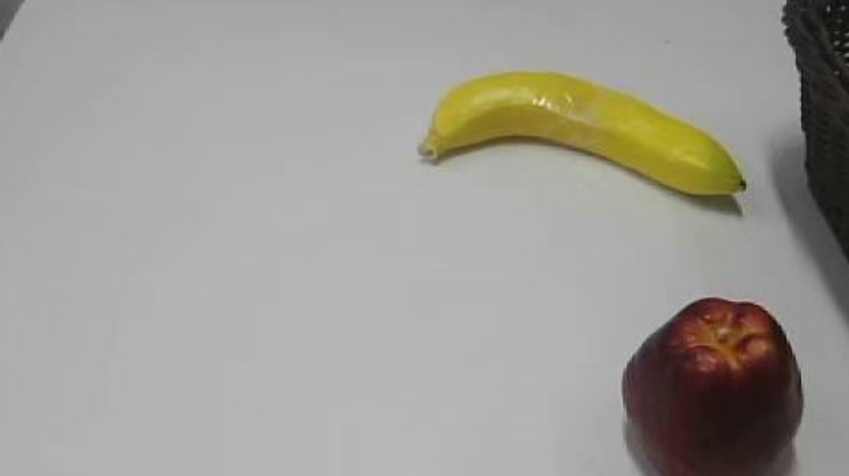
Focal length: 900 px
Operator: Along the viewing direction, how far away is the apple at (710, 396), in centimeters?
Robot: The distance between the lens and the apple at (710, 396) is 33.3 cm.
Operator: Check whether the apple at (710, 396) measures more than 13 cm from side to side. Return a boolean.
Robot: false
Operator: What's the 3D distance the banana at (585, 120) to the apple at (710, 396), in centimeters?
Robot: Going straight from the banana at (585, 120) to the apple at (710, 396) covers 23.1 cm.
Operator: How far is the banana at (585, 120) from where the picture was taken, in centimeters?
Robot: In this image, the depth of the banana at (585, 120) is roughly 50.8 cm.
